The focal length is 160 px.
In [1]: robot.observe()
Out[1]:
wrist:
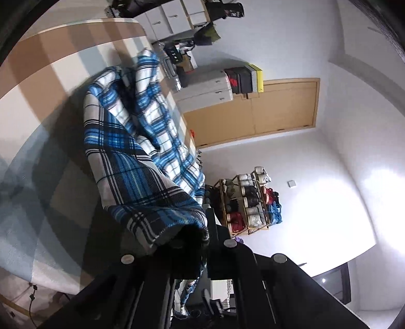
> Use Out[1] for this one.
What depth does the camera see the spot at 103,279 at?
~0.05 m.
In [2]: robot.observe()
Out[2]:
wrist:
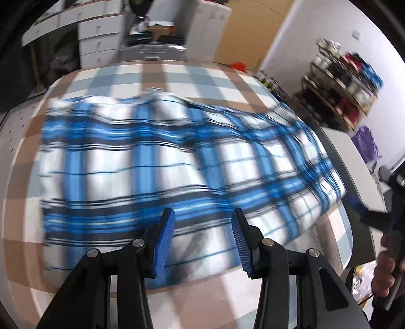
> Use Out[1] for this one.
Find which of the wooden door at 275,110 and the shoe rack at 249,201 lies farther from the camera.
The wooden door.
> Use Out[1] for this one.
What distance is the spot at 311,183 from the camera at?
~1.69 m.
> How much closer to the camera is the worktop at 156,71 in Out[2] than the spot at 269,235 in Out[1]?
1.10 m.
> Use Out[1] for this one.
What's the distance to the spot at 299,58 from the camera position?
~1.53 m.
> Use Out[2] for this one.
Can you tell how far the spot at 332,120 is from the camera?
~0.96 m.
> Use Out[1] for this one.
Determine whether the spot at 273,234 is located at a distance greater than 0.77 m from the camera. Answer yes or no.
Yes.
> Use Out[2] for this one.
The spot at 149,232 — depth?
~0.08 m.
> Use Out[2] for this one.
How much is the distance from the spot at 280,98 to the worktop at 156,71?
~1.42 m.
